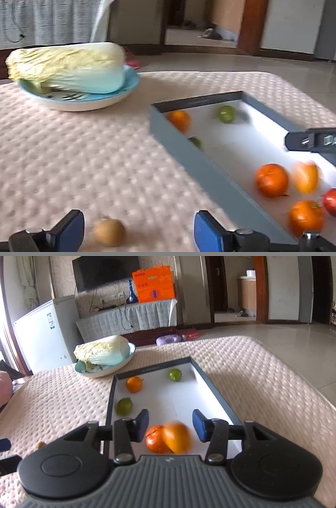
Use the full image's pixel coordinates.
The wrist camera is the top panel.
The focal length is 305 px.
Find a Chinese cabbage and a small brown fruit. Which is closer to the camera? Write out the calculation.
Chinese cabbage: at (68, 68), depth ≈ 45.1 cm
Small brown fruit: at (109, 232), depth ≈ 24.6 cm
Comparison: 24.6 < 45.1
Closer: small brown fruit
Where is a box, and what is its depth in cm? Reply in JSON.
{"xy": [198, 159], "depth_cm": 31.9}
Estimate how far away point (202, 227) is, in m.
0.126
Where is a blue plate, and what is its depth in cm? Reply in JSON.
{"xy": [116, 94], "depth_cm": 44.6}
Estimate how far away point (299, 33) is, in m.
2.599
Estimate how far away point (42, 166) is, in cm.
33.8
